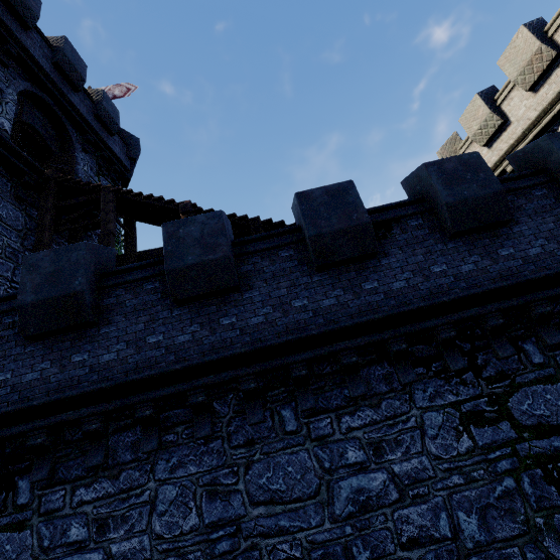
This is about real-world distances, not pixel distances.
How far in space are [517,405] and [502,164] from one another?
11537 millimetres

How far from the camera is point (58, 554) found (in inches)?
223

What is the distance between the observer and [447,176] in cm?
698

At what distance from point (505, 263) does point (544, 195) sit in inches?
84.9

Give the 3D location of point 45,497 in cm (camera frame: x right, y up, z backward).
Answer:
(-423, -392, -603)

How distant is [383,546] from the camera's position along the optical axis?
535cm

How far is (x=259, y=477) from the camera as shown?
5876 mm

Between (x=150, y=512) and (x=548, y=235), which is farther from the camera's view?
(x=548, y=235)

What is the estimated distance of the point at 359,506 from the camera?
5590 millimetres

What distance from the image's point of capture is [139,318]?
6.75m

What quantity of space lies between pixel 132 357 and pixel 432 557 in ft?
20.4

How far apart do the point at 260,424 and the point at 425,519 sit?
10.4 feet

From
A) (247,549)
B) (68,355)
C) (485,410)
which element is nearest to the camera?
(247,549)

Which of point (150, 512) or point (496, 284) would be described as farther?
point (496, 284)

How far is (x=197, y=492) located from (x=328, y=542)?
7.79 feet

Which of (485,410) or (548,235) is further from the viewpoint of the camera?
(548,235)

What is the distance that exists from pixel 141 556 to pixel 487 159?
17.3 meters

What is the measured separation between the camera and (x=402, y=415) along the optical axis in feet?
20.0

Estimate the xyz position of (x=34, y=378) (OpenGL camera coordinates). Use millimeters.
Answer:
(-4761, -1900, -6418)

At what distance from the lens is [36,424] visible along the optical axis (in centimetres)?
613

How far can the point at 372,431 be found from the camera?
6.02 m

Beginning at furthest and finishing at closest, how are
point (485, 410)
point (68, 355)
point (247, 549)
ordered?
point (68, 355)
point (485, 410)
point (247, 549)

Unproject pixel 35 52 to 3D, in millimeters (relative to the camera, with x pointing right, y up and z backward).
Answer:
(-9351, 8717, -12286)
